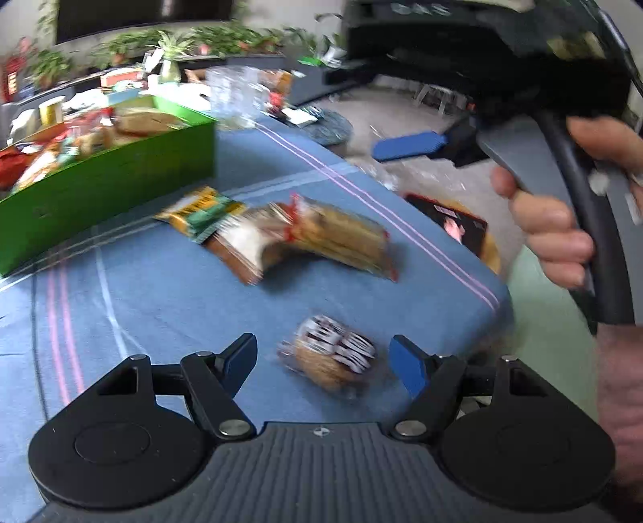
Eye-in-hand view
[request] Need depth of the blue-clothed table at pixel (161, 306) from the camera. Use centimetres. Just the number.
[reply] 18.5
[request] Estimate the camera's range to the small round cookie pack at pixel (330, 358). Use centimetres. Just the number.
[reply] 16.4
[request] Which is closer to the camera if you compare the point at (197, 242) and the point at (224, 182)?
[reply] point at (197, 242)
